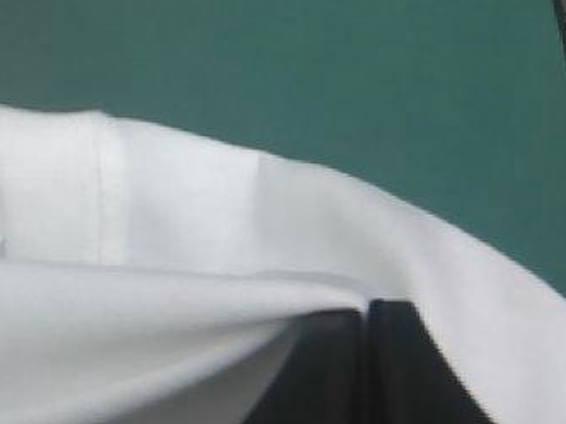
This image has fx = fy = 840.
Question: The spot at pixel (x=72, y=205) or the spot at pixel (x=370, y=74): which one is farther away from the camera? Use a full sentence.
Answer: Of the pair the spot at pixel (x=72, y=205) and the spot at pixel (x=370, y=74), the one farther out is the spot at pixel (x=370, y=74).

Question: What's the depth to the spot at pixel (x=401, y=406), in centimeters? Use a full sentence.
Answer: The depth of the spot at pixel (x=401, y=406) is 9.0 cm.

Question: So how far away from us is the spot at pixel (x=104, y=21) in this picture, in centimeters? Use a full sentence.
Answer: The camera is separated from the spot at pixel (x=104, y=21) by 19.9 cm.

